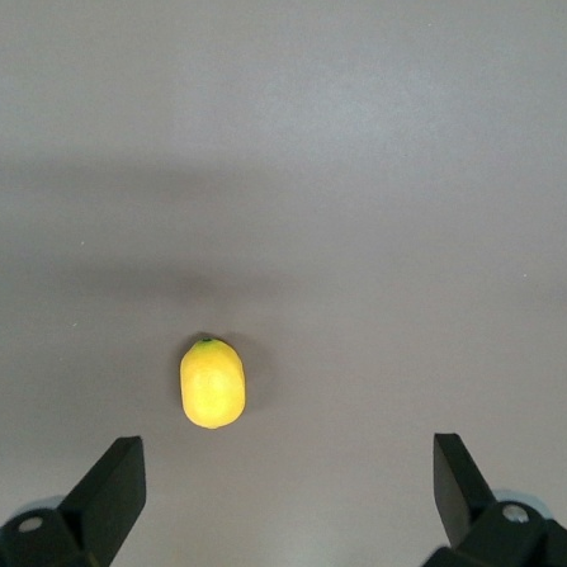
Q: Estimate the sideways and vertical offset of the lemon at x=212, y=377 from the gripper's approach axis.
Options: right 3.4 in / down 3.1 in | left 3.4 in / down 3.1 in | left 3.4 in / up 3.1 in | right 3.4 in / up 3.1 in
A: left 3.4 in / down 3.1 in
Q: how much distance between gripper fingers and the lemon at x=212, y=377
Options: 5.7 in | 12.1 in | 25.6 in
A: 12.1 in
